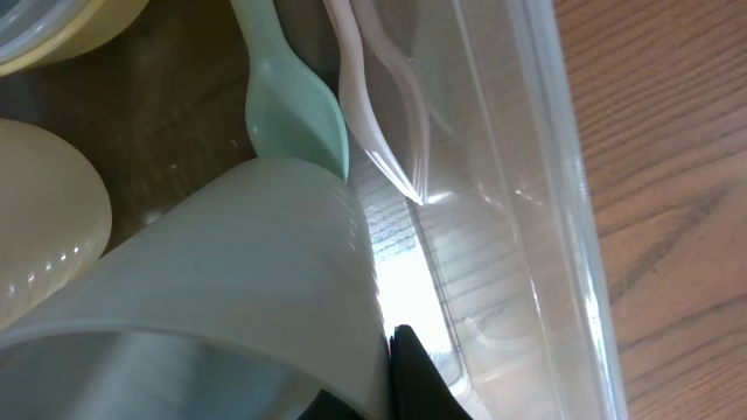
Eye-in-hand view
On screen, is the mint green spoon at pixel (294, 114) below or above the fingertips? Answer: Above
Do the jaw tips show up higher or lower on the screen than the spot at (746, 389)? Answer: Higher
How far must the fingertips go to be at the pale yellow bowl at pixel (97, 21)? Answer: About 11.8cm
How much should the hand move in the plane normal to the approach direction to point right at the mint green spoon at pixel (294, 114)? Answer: Left by 2.8cm / up by 4.4cm
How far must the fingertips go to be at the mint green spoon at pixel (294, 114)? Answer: About 8.2cm
